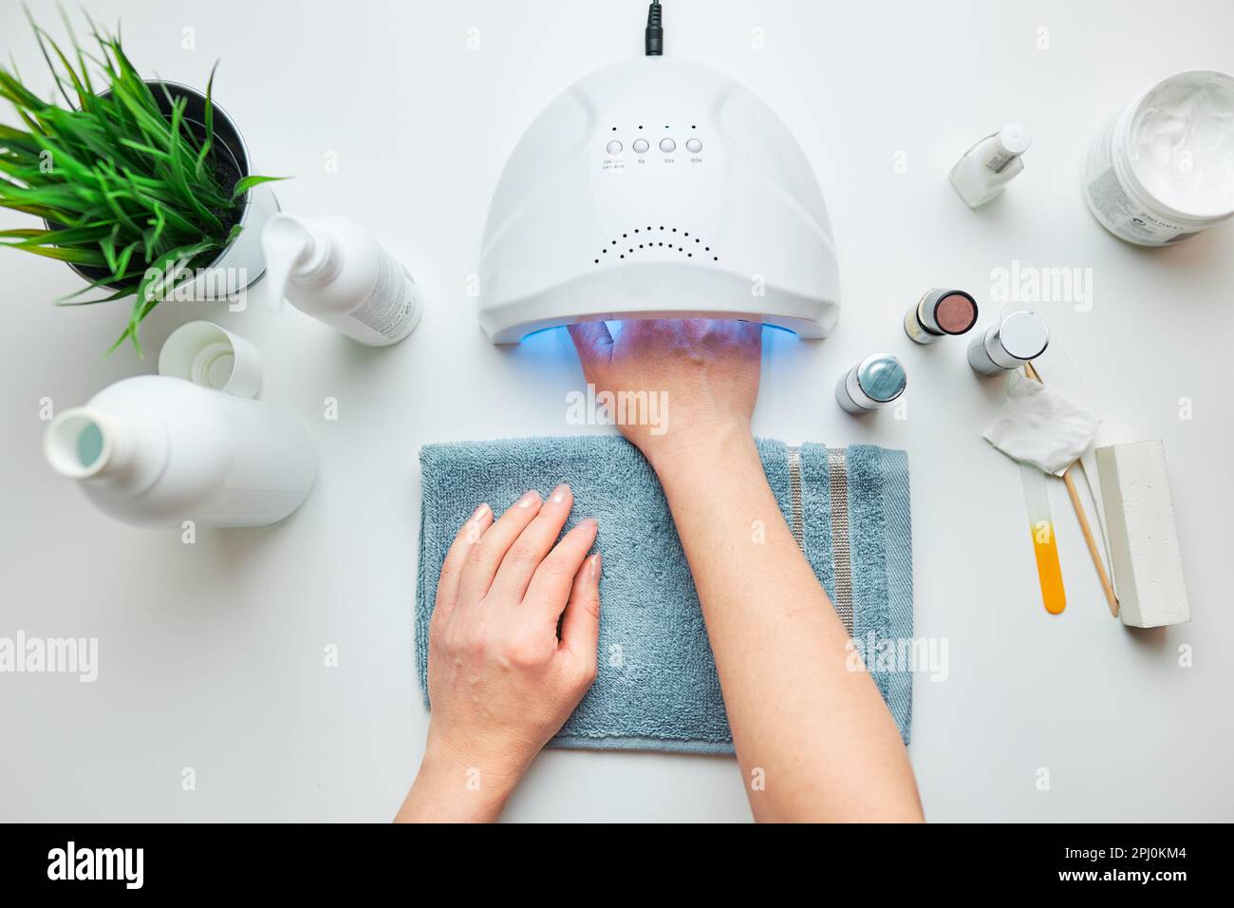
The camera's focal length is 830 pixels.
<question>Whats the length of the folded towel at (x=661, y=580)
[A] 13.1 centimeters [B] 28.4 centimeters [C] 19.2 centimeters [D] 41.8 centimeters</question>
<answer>[B] 28.4 centimeters</answer>
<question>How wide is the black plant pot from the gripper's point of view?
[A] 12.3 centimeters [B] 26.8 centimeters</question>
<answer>[A] 12.3 centimeters</answer>
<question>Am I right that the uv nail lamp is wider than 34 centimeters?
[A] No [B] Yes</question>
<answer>[A] No</answer>
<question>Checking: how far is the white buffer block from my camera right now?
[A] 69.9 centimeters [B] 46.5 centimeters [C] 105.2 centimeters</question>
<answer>[B] 46.5 centimeters</answer>
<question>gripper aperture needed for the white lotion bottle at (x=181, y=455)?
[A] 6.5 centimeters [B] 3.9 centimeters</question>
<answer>[A] 6.5 centimeters</answer>
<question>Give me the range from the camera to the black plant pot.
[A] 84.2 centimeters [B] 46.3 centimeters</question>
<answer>[B] 46.3 centimeters</answer>
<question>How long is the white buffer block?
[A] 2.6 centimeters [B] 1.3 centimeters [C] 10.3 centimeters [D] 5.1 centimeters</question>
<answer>[C] 10.3 centimeters</answer>
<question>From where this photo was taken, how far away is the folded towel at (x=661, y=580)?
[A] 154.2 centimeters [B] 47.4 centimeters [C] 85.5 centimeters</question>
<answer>[B] 47.4 centimeters</answer>
